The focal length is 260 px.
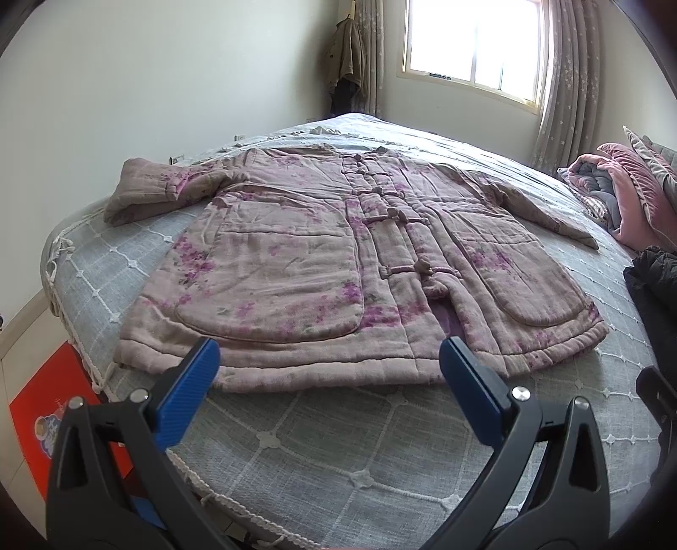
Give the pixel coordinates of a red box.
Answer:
(47,419)

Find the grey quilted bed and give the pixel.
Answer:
[339, 444]

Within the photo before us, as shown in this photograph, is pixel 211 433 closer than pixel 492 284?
Yes

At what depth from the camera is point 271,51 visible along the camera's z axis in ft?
4.41

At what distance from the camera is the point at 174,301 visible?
0.20 meters

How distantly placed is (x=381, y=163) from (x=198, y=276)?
20.10 inches

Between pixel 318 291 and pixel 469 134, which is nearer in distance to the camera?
pixel 318 291

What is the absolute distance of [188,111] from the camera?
3.507 feet

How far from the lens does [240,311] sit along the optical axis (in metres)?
0.20

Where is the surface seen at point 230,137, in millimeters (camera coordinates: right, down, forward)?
(-643, -846, 1442)

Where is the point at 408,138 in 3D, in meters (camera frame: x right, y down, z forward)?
(0.363, -0.595, 1.054)

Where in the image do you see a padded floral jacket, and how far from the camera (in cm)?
(296, 262), 26.3 cm

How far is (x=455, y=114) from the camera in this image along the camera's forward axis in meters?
1.94

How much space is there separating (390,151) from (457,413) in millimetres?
654

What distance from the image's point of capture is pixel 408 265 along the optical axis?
27.7 cm

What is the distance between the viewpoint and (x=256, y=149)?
57.1 cm

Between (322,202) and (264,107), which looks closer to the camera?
(322,202)

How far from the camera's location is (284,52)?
1.46 metres

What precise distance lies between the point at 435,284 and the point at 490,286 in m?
0.08

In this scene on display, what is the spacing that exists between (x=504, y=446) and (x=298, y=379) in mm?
137
